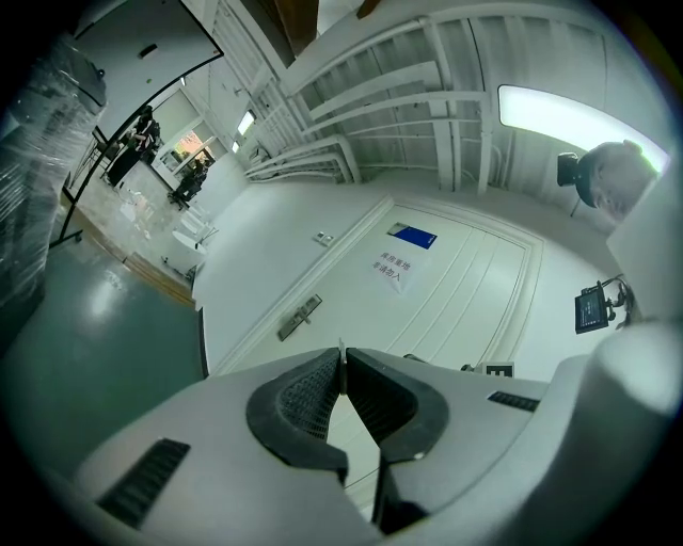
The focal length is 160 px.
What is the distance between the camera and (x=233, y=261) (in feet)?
5.842

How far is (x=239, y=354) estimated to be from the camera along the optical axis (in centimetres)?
91.5

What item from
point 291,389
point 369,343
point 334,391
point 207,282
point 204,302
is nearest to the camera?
point 291,389

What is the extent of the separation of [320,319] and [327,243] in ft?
1.880

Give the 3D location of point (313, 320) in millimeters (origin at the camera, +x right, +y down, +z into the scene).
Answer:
(-149, 271, 865)

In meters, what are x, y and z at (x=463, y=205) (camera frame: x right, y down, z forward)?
(0.816, -0.441, 0.868)

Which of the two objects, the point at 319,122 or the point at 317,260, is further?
the point at 319,122

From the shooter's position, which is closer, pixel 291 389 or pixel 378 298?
pixel 291 389

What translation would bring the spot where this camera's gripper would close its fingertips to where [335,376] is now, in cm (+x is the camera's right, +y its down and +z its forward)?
(-1.1, 1.6, -1.5)

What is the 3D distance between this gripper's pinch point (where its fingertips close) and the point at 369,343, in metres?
0.637

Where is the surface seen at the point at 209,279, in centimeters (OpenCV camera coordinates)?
(-177.8, 11.3, 184.7)

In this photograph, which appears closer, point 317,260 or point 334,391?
point 334,391

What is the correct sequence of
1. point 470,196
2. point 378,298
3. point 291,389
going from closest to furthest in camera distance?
1. point 291,389
2. point 378,298
3. point 470,196

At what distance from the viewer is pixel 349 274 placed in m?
0.942

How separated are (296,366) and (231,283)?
1.821m

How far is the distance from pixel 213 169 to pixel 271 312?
539.1cm

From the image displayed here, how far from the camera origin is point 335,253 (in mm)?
1066

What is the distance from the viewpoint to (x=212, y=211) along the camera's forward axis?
409.8 centimetres

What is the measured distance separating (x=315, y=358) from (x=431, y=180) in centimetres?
154.8

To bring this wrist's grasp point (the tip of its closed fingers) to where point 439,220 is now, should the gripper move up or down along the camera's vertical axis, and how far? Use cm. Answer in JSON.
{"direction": "up", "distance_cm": 37.9}

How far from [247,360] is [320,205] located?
4.984 feet

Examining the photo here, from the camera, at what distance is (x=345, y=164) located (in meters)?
1.483

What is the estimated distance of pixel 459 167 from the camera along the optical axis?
82.4 centimetres

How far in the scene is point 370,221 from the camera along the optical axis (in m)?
1.120

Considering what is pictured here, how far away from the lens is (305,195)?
6.423 feet

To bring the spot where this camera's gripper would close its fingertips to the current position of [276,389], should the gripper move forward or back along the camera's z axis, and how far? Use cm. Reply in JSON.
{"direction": "back", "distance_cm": 5.3}

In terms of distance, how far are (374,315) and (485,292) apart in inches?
20.69
